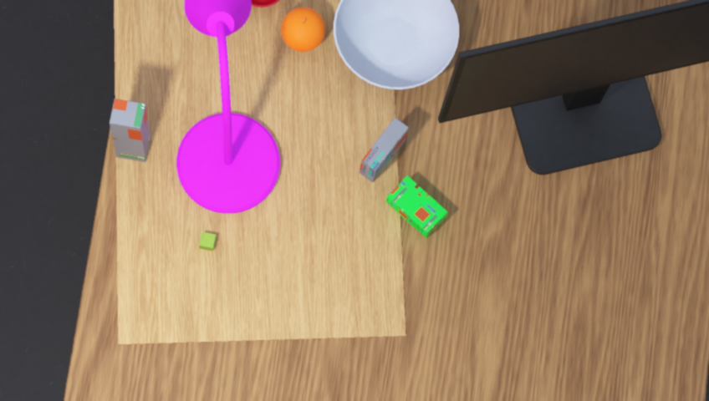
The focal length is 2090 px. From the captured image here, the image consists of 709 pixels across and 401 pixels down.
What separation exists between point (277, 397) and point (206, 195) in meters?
0.329

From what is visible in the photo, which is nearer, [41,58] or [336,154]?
[336,154]

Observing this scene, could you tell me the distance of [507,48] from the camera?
283.5cm

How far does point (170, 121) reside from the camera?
10.664 feet

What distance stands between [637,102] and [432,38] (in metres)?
0.338

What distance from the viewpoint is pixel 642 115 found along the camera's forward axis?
3.287m

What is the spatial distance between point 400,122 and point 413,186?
0.102 metres

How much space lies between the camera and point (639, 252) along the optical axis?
3.241 m

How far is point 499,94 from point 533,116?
236 millimetres

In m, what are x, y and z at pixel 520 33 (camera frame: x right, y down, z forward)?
(0.264, -0.265, 3.321)

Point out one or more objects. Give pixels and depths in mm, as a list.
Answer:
- block [207, 241]: 3183 mm
- box [416, 206]: 3202 mm

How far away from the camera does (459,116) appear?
10.210 feet

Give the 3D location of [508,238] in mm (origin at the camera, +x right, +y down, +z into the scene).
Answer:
(239, 59, 3235)

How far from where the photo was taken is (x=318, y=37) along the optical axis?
324.7 centimetres

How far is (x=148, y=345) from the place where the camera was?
3.162 meters

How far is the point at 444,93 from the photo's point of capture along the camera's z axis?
3288 mm
